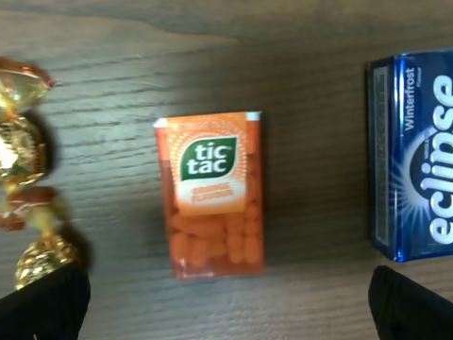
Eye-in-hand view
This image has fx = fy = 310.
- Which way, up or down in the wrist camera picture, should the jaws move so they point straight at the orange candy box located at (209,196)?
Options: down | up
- up
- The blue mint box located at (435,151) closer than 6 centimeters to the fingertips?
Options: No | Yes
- No
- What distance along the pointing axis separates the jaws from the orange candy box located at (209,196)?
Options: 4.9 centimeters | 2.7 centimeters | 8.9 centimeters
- 2.7 centimeters
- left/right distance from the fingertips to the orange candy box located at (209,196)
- Left by 0.7 centimeters.
